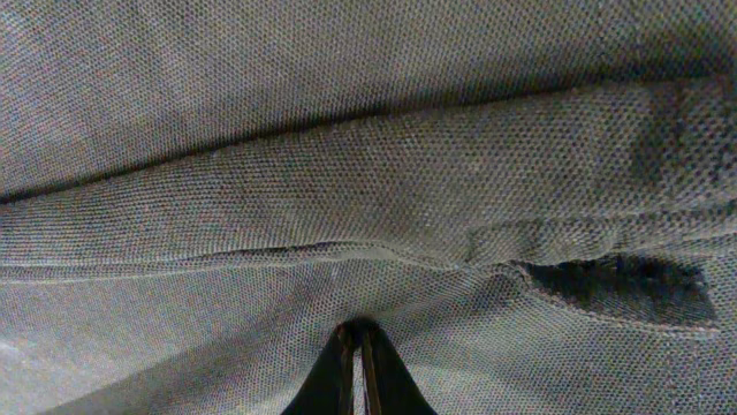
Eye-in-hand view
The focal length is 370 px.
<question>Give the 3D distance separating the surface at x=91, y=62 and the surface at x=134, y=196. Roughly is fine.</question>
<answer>31 mm</answer>
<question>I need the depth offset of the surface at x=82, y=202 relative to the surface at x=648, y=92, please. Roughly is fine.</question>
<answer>30 mm</answer>
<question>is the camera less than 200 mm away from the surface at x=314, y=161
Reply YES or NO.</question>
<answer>YES</answer>
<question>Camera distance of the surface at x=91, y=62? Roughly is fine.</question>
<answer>84 mm</answer>
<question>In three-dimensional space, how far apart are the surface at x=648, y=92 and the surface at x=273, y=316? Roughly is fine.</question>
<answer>94 mm</answer>
